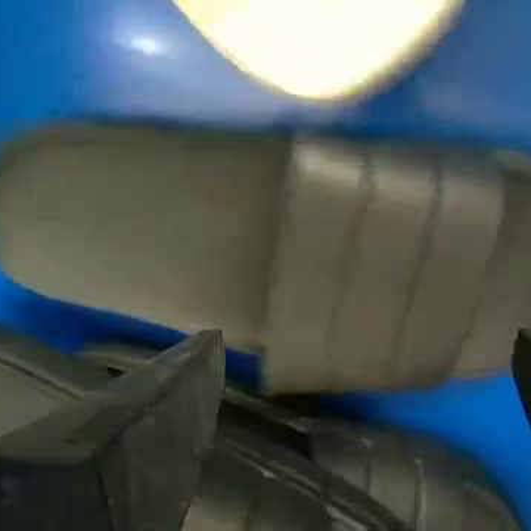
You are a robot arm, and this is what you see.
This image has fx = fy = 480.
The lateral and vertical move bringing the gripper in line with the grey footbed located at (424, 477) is 3cm right and 10cm down.
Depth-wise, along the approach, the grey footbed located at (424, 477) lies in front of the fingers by 7cm.
